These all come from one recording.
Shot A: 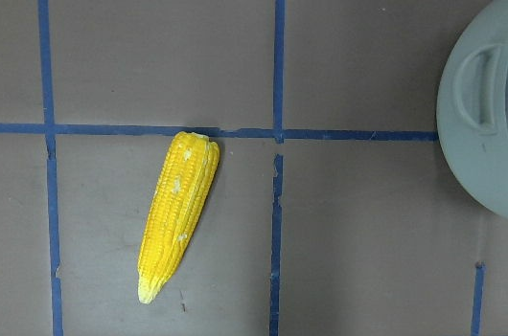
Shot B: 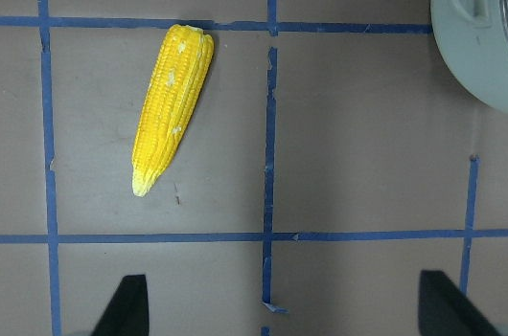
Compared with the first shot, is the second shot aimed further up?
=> No.
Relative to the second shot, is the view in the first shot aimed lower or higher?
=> Higher.
